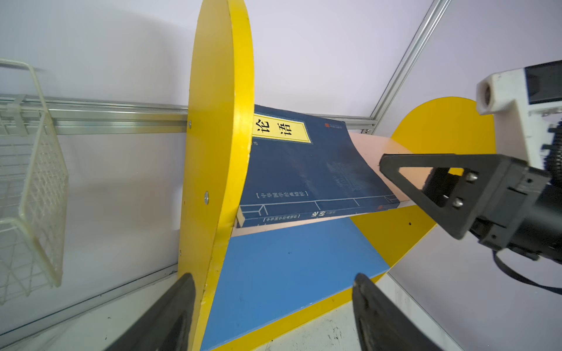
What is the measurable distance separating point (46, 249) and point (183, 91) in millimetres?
229

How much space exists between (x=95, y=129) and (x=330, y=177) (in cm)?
28.5

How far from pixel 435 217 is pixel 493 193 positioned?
0.040m

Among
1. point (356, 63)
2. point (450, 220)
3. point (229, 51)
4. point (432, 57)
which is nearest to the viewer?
point (229, 51)

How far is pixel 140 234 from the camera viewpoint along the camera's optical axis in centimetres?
40.8

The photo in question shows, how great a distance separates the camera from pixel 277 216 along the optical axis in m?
0.147

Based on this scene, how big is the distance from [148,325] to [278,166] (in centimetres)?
13.9

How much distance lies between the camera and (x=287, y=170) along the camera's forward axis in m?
0.187

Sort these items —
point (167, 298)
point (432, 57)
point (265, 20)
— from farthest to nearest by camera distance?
point (432, 57) > point (265, 20) > point (167, 298)

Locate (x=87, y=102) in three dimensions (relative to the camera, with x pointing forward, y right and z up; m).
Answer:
(0.239, -0.229, 0.079)

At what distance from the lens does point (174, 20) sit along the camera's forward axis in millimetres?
245

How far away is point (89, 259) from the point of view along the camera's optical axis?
1.221ft

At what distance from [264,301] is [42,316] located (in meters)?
0.424

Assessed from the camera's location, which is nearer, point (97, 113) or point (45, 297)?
point (97, 113)

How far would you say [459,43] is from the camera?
0.524 meters

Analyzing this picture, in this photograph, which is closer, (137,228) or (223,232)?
(223,232)

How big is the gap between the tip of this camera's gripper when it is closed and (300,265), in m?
0.394

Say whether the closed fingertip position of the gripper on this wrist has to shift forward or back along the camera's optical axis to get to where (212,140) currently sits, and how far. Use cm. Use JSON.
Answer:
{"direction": "forward", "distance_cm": 5.6}

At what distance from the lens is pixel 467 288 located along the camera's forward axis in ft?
1.896

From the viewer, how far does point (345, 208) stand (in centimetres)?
17.9

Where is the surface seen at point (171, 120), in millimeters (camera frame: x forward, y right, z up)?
(286, -152, 70)

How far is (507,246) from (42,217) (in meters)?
0.379

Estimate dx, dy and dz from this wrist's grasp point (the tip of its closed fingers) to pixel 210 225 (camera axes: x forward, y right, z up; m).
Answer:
(0.066, -0.052, 0.011)

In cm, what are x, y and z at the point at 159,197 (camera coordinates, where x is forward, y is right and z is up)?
(38.1, -22.5, -4.5)

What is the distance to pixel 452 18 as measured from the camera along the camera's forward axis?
0.527m

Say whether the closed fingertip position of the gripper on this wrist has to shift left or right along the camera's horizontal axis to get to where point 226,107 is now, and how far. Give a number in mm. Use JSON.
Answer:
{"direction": "left", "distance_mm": 29}

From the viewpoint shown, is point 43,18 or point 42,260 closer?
point 42,260
